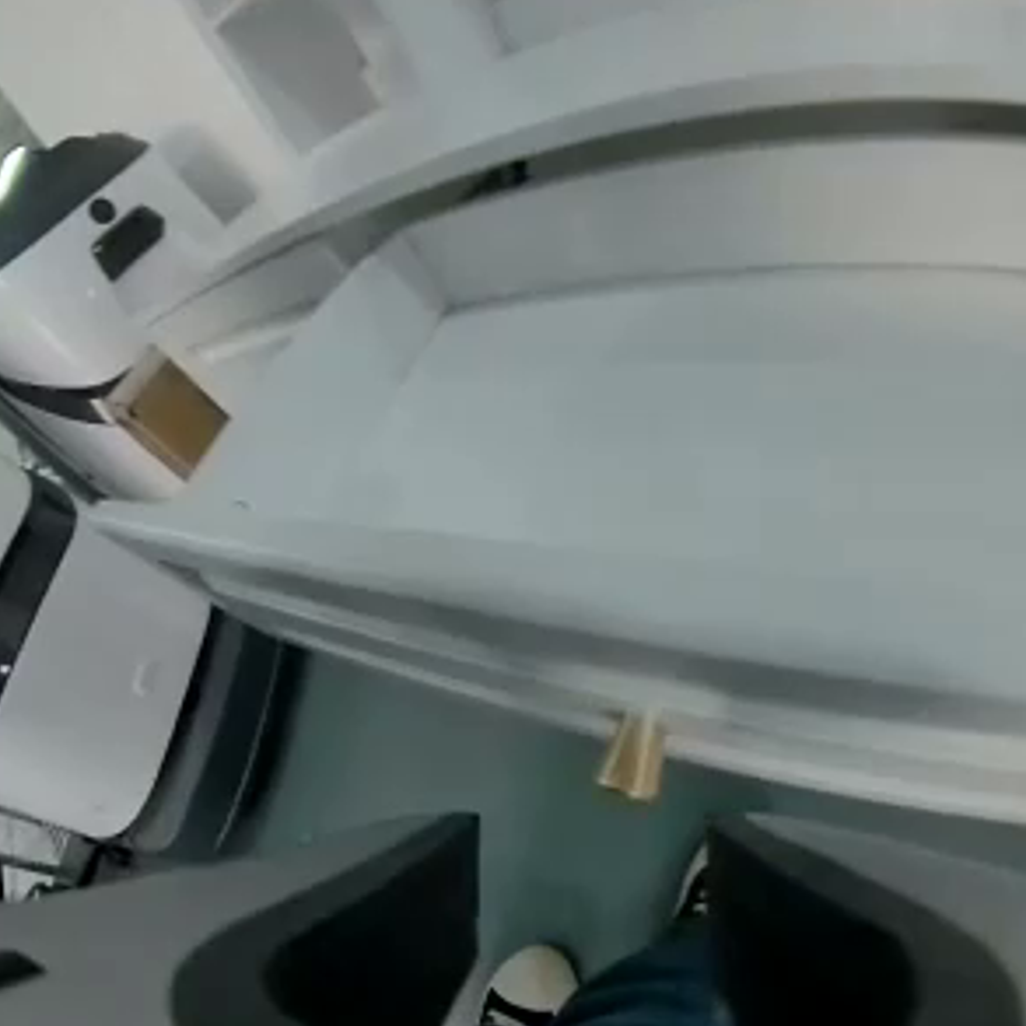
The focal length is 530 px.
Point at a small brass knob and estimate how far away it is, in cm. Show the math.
Pixel: (632, 751)
Edges: (623, 797), (653, 714)
Apparent size = sqrt((653 - 623)^2 + (797 - 714)^2) = 88 px
Real size: about 2.6 cm
Distance from the camera = focal length * real size / apparent size = 530 * 2.6 / 88 = 15.7 cm
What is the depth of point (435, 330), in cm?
41.5
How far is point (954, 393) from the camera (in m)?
0.225
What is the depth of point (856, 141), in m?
0.220
